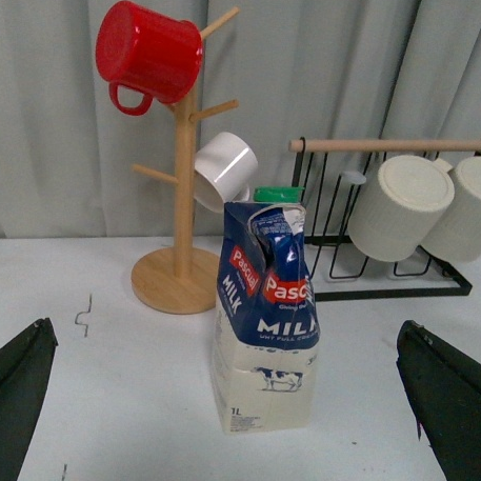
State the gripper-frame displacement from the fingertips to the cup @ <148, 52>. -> left by 3.3 cm, up by 2.9 cm and forward by 28.4 cm
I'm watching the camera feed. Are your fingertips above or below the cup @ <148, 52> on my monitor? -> below
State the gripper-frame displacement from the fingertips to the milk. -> right by 5.1 cm, down by 13.0 cm and forward by 13.6 cm
